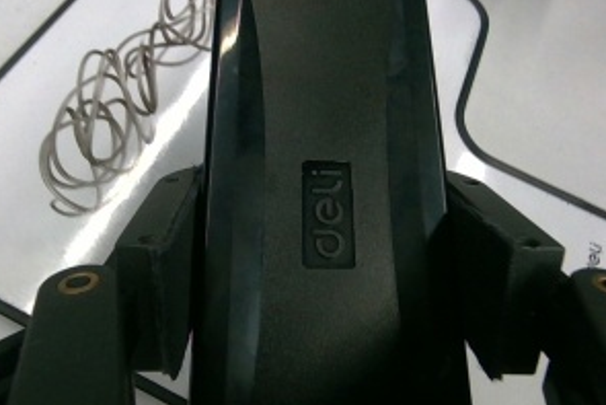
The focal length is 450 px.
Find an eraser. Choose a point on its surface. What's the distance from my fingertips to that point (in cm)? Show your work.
Where the fingertips would meet: pixel (315, 202), depth ≈ 11.4 cm
Eraser: pixel (325, 181), depth ≈ 7.9 cm
Ahead = object depth − fingertip depth = 7.9 − 11.4 = -3.5 cm
Right of the fingertips ≈ -0.1 cm
Down from the fingertips ≈ -0.6 cm
Total distance = √(ahead² + right² + down²) = √((-3.5)² + (-0.1)² + (-0.6)²) = 3.6 cm
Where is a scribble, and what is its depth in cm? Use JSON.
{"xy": [114, 116], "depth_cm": 16.1}
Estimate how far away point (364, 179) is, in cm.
8.0
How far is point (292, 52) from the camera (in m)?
0.086
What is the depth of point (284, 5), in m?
0.089
